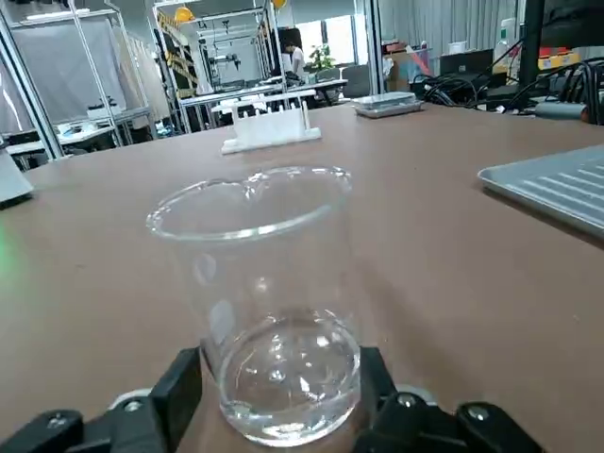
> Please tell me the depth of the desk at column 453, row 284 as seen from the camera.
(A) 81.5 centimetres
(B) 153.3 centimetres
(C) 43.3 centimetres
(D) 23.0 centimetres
D
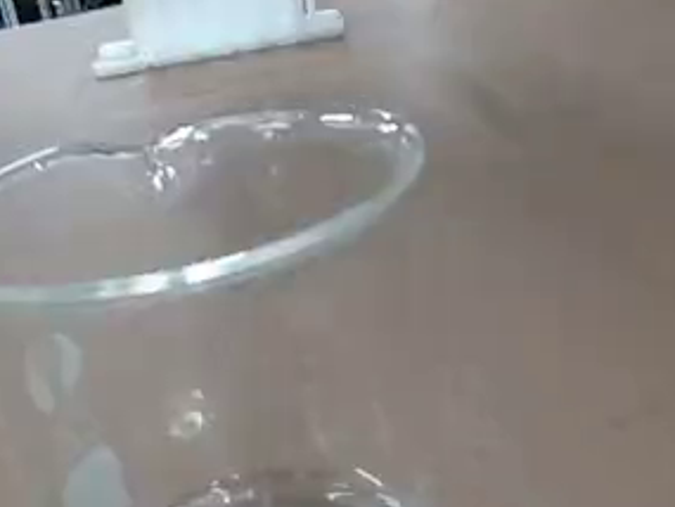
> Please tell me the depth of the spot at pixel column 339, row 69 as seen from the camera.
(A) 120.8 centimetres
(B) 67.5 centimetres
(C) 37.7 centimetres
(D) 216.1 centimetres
B
